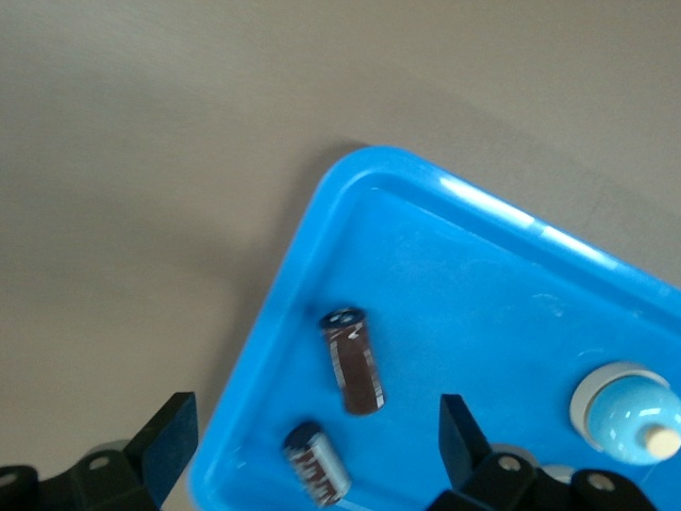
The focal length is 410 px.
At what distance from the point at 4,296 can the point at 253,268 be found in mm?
156

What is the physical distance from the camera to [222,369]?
0.272 meters

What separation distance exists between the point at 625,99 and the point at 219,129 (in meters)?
0.236

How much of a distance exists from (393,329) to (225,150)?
15.1 centimetres

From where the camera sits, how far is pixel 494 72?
0.763 feet

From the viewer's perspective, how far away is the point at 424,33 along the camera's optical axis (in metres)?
0.226

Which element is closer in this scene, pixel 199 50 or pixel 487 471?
pixel 487 471

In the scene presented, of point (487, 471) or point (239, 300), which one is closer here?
point (487, 471)

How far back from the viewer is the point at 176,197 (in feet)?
0.800

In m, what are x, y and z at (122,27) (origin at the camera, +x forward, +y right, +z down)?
(0.221, -0.119, -0.126)

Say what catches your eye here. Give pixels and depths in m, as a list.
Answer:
- dark brown capacitor (354, 360): 0.245 m
- striped capacitor (317, 461): 0.261 m

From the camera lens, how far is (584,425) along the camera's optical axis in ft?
0.893

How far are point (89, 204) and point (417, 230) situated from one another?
19.7 centimetres

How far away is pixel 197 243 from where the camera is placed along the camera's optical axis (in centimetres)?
25.1

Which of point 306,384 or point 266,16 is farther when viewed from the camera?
point 306,384

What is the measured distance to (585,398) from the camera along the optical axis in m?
0.272

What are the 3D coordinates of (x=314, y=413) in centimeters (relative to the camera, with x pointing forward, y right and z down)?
(28.1, -2.0, 10.5)

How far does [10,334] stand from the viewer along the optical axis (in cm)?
26.1
